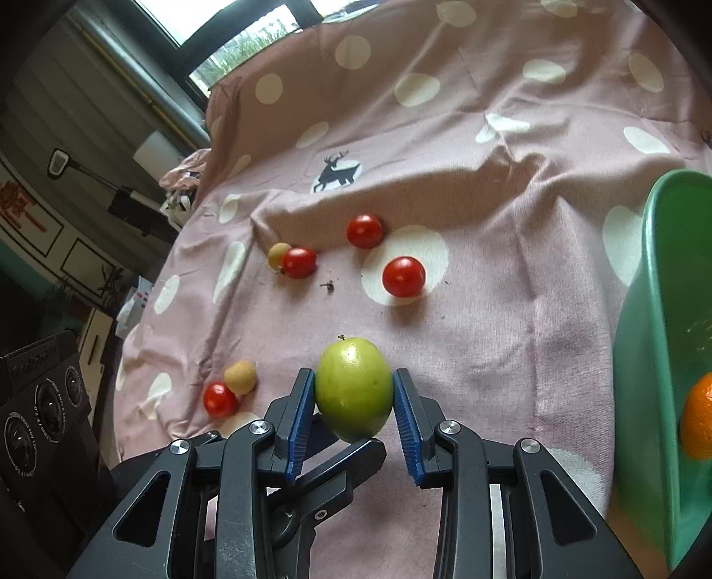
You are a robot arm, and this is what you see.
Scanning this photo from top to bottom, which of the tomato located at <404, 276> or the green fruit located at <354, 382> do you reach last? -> the green fruit
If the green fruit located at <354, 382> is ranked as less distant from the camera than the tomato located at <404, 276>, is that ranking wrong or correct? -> correct
